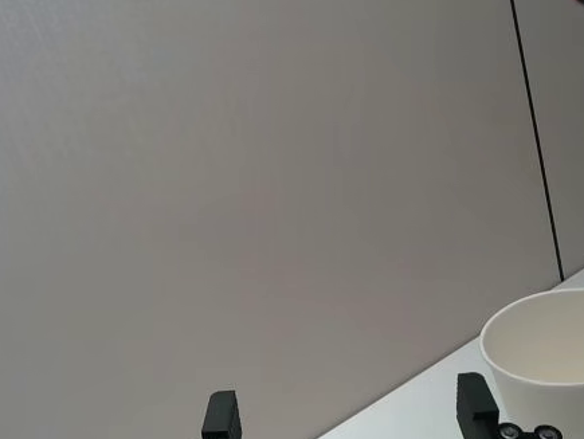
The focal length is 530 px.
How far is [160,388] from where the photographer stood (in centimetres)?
37.6

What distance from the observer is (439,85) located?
43.6 centimetres

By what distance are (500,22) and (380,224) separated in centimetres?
20.9

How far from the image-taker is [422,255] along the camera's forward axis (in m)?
0.46

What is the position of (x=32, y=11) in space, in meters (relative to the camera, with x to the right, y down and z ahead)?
(-0.149, -0.120, 0.314)

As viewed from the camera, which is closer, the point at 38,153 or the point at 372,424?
the point at 38,153

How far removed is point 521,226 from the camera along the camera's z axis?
500 millimetres

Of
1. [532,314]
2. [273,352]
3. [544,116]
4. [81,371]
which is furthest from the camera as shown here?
[544,116]

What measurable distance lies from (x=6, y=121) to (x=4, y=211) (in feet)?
0.17

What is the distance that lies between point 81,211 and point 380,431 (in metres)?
0.28

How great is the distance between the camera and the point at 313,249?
1.349 feet

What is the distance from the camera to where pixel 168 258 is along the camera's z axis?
36.6cm

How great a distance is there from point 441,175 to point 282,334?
0.19m

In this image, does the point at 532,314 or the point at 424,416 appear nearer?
the point at 532,314

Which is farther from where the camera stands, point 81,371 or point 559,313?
point 81,371

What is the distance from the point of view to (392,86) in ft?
1.37

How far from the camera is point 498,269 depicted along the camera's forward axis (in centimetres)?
49.5

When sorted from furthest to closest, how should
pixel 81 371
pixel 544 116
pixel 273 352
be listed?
pixel 544 116 → pixel 273 352 → pixel 81 371

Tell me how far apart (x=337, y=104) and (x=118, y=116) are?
15.7 cm

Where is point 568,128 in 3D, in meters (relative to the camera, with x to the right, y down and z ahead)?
(0.273, -0.090, 0.504)

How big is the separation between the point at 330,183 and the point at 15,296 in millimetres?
226

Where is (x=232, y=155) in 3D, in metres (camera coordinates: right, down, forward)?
(-0.041, -0.045, 0.375)

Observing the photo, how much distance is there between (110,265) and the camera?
1.153 feet
